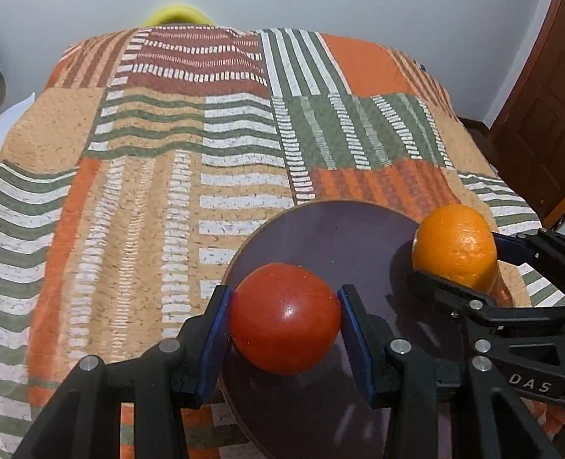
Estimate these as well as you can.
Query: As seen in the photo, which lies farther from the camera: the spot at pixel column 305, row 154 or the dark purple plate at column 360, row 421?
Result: the spot at pixel column 305, row 154
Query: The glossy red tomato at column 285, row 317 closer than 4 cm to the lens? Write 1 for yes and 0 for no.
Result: 0
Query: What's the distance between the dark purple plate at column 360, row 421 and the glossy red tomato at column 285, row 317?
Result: 9.1 cm
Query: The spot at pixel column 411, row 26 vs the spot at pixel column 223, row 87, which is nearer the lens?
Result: the spot at pixel column 223, row 87
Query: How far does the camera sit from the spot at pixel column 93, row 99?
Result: 23.5 cm
